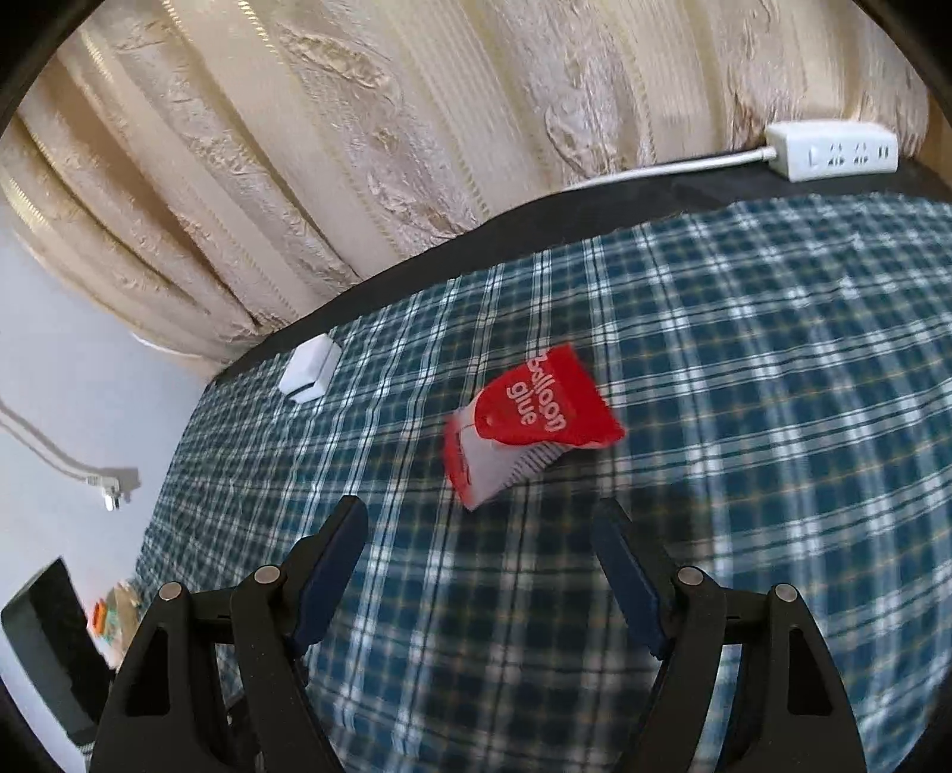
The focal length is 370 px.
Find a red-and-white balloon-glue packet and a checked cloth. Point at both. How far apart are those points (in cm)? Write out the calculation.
Red-and-white balloon-glue packet: pixel (543, 409), depth ≈ 14.8 cm
Checked cloth: pixel (768, 350), depth ≈ 12.8 cm
Gap in the image plane ≈ 11.0 cm
Depth gap = 14.8 − 12.8 = 2.0 cm
Total distance = √(gap in the image plane² + depth gap²) = √(11.0² + 2.0²) = 11.2 cm
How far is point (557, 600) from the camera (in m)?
0.12
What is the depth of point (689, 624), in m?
0.05
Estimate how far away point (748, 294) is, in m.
0.15
